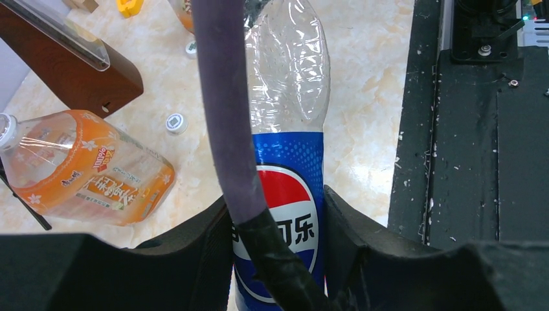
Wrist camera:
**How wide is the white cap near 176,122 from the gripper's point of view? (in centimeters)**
3.1 centimeters

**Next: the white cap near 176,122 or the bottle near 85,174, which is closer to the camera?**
The bottle

